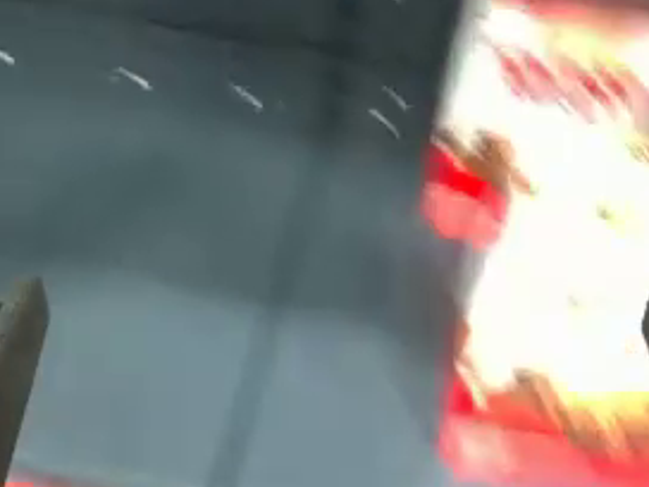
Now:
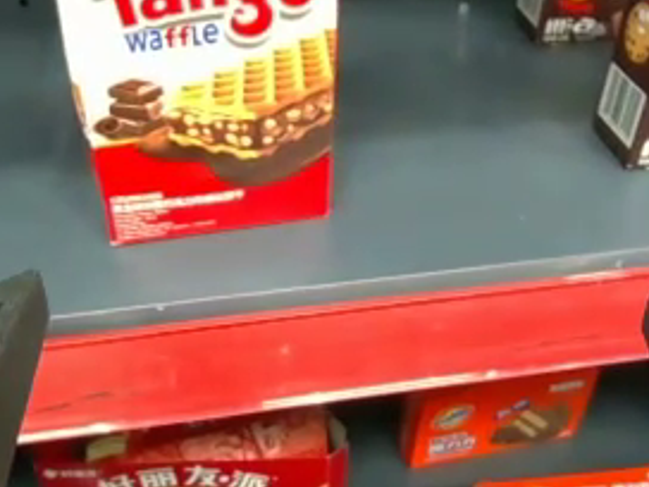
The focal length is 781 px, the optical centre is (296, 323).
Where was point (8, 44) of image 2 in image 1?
[364, 164]
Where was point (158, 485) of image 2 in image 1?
out of view
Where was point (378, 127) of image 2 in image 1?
out of view
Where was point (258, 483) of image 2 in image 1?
out of view
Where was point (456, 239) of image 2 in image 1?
out of view
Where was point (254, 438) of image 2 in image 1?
out of view
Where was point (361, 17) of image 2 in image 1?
out of view
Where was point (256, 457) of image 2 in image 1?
out of view
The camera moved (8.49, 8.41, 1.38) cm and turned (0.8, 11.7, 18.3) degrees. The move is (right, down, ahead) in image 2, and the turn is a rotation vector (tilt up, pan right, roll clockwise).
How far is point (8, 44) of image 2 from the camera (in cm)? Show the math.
In image 1: (364, 164)
Lens distortion: small
Corrected for the turn = (364, 164) rotated by (-0.8, -11.7, -18.3) degrees = (154, 186)
Shift in x = 154 - 8 = 146 px
Pixels from centre = 154 - 296 = -142 px
Depth = (focal length × move right - pixels from centre × move ahead) / shift = (781 × 8.49 - (-142) × 1.38) / 146 = (6630.69 - (-195.96)) / 146 = 6826.65 / 146 = 46.8 cm
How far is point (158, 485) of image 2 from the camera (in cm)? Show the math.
In image 1: out of view, so can't triangulate
Depth by eye ≈ 61.0 cm
